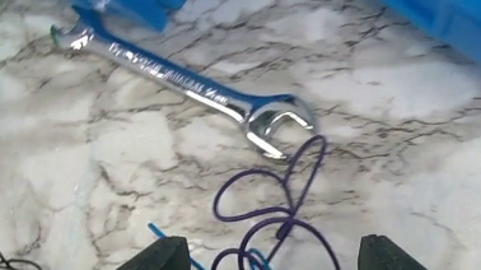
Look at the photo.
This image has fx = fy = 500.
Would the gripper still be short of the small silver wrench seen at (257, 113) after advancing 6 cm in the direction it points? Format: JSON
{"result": true}
